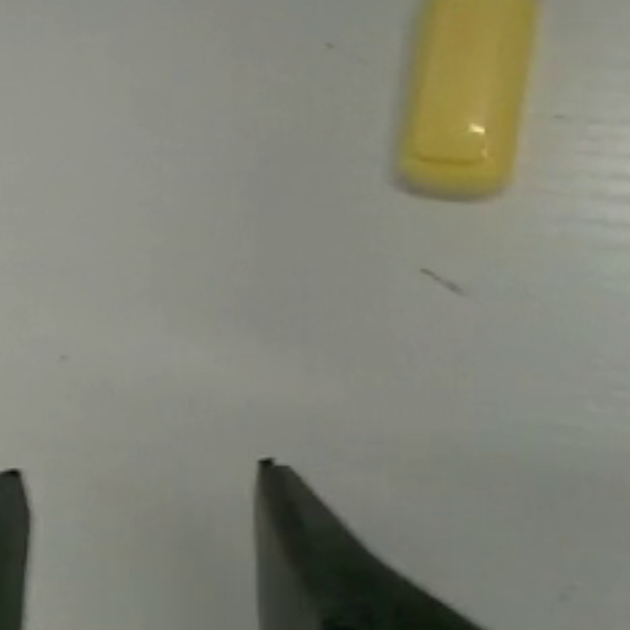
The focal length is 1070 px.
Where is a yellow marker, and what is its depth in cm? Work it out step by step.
Pixel: (480, 20)
Endpoints: (412, 69), (524, 86)
Size in the image = sqrt((524 - 412)**2 + (86 - 69)**2) = 113 px
Actual size ~ 2.2 cm
Distance = focal length * actual size / size in the image = 1070 * 2.2 / 113 = 20.8 cm
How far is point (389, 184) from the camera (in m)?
0.231
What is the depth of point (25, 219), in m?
0.268
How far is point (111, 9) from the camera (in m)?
0.258
